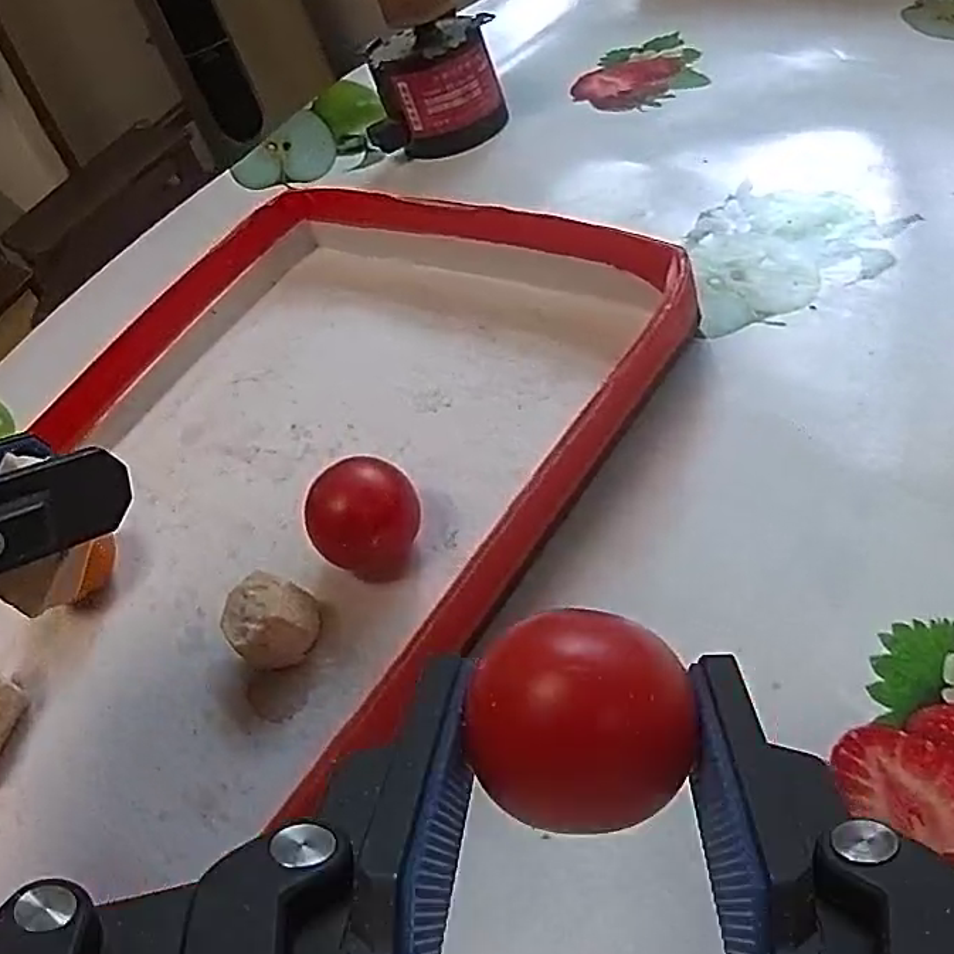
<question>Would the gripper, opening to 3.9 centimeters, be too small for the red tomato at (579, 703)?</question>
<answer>no</answer>
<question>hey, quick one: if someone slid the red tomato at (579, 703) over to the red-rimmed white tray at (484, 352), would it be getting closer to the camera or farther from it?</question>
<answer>farther</answer>
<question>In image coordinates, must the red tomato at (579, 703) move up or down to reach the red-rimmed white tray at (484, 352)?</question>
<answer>up</answer>
